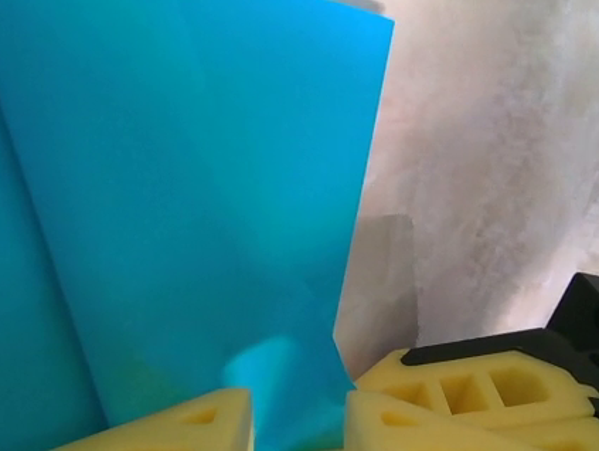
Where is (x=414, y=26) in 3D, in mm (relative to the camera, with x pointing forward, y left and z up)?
(111, -23, 40)

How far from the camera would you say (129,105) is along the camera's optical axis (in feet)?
0.23

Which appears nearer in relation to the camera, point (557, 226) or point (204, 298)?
point (204, 298)

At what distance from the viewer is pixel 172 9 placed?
69 millimetres

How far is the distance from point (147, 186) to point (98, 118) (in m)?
0.01

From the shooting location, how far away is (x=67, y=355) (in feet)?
0.24

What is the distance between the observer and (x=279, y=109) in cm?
8.9

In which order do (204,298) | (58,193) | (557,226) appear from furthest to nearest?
(557,226) → (204,298) → (58,193)

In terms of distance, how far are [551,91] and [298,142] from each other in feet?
0.38

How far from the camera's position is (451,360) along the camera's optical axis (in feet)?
0.39

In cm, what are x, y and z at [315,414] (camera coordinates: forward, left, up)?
(10.5, -0.3, -3.5)

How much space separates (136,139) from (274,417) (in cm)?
5.8

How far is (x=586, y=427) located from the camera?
3.82 inches

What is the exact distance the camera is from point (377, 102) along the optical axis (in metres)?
0.11

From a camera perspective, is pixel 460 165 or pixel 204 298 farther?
pixel 460 165

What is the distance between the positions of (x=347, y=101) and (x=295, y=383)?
0.172 feet

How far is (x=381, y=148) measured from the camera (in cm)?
11.5

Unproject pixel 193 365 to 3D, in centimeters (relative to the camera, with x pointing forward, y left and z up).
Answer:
(8.8, 1.7, -2.2)

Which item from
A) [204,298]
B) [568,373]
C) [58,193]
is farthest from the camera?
[568,373]

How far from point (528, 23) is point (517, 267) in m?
0.09

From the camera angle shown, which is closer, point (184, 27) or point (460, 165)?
point (184, 27)

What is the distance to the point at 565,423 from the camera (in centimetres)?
9.9

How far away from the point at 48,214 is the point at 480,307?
0.481ft
